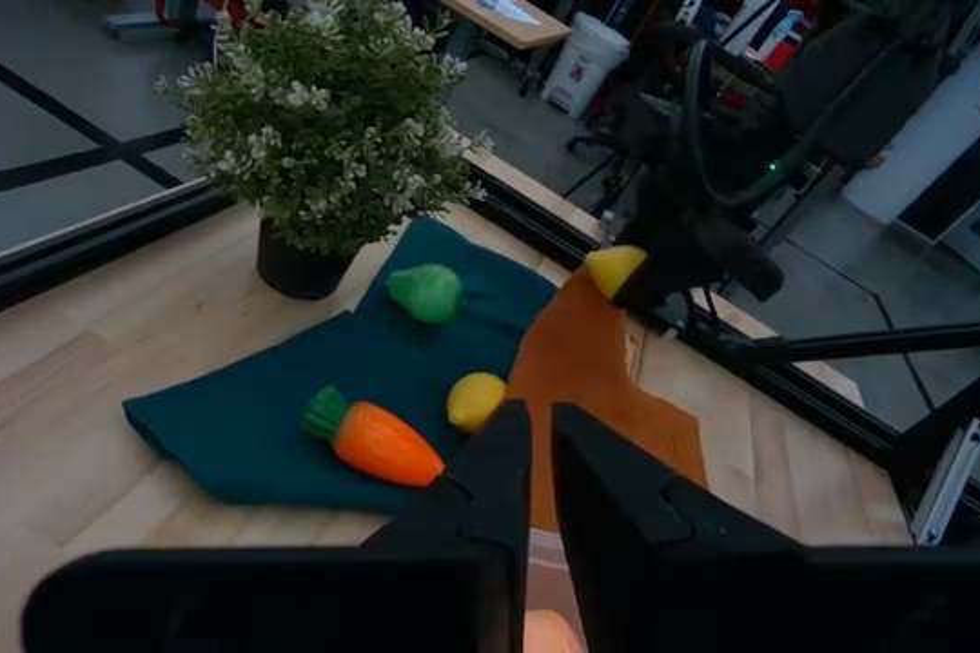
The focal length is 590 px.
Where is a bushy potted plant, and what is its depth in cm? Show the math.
Position in the image: (325, 138)
Opposite edges: (222, 188), (436, 54)
Size in the image = √((436 − 222)² + (188 − 54)²) = 252 px
Physical size ≈ 15.0 cm
Depth = focal length × physical size / size in the image = 590 × 15.0 / 252 = 35.1 cm
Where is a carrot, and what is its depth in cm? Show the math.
Position in the image: (378, 443)
Opposite edges: (356, 469), (389, 414)
Size in the image = √((389 − 356)² + (469 − 414)²) = 64 px
Physical size ≈ 3.6 cm
Depth = focal length × physical size / size in the image = 590 × 3.6 / 64 = 33.2 cm
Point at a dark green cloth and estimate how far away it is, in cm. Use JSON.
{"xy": [216, 423], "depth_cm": 33.2}
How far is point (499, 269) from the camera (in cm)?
59.5
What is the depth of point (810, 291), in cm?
366.5
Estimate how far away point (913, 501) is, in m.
0.63
